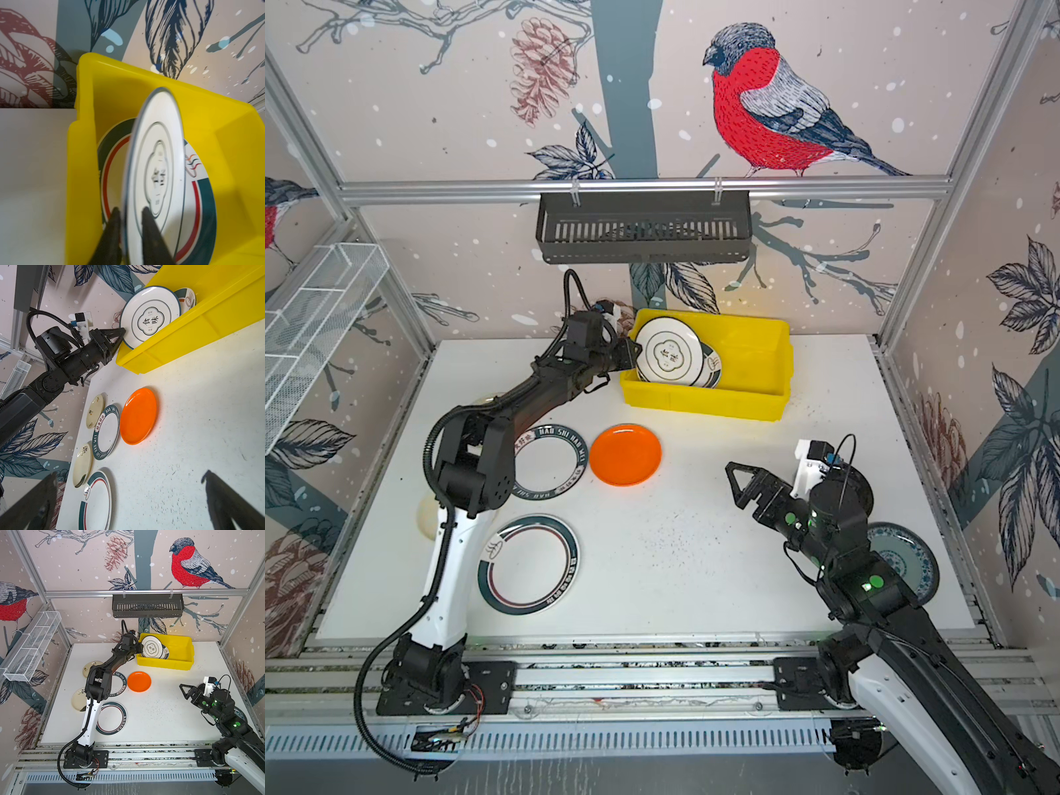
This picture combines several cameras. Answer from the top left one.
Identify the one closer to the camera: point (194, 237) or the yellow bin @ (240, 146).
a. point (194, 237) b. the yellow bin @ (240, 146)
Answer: a
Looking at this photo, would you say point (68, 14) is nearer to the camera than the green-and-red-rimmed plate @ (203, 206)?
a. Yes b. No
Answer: a
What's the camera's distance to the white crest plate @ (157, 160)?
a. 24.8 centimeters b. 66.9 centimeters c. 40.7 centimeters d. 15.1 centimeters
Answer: d
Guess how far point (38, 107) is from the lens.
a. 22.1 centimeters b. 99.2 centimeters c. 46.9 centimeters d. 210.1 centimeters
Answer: a
